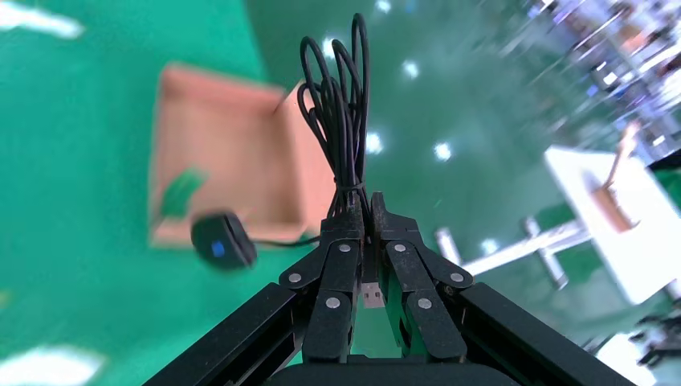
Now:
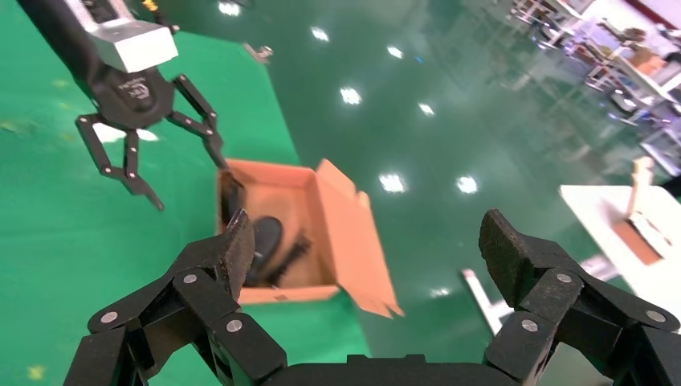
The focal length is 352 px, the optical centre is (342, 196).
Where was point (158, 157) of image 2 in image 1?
[74, 58]
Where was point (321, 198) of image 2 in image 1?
[288, 128]
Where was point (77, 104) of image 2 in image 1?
out of view
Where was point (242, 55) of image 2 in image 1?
out of view
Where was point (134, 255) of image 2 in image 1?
[25, 178]
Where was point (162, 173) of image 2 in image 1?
[78, 79]
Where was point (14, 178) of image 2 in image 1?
out of view
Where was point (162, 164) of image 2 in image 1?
[79, 68]
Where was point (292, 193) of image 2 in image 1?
[253, 122]
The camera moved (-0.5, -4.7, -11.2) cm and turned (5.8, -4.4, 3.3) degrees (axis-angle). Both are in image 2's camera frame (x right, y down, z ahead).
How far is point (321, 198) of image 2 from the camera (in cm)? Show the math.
Match in image 1: (288, 128)
Lens distortion: small
Without the rotation = (288, 128) rotated by (-5.8, 4.4, -3.3) degrees = (313, 167)
Shift in y = 167 - 198 = -31 px
Pixels from centre = 167 - 196 = -29 px
Depth = (focal length * move down - pixels from centre * move ahead) / shift = (352 * (-4.7) - (-29) * (-11.2)) / (-31) = (-1654.4 - 324.8) / (-31) = -1979.2 / (-31) = 63.8 cm
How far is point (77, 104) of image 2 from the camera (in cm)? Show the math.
Match in image 1: out of view, so can't triangulate
Depth by eye ~ 61.5 cm
